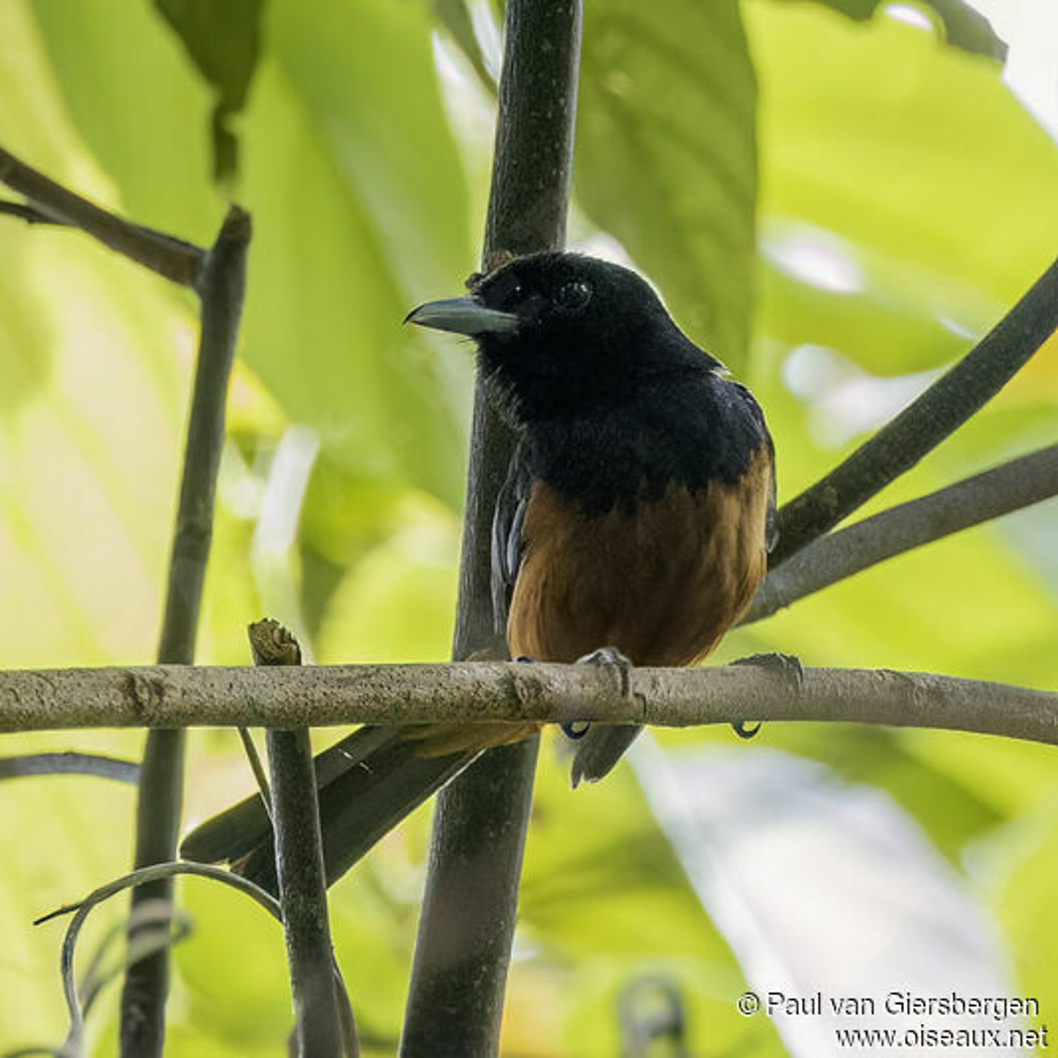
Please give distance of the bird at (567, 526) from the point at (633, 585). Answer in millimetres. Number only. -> 17
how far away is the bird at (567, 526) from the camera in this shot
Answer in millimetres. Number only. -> 454
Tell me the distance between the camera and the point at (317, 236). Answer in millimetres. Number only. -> 434
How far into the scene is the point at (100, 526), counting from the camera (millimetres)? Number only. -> 408
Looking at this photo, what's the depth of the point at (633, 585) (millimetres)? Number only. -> 454
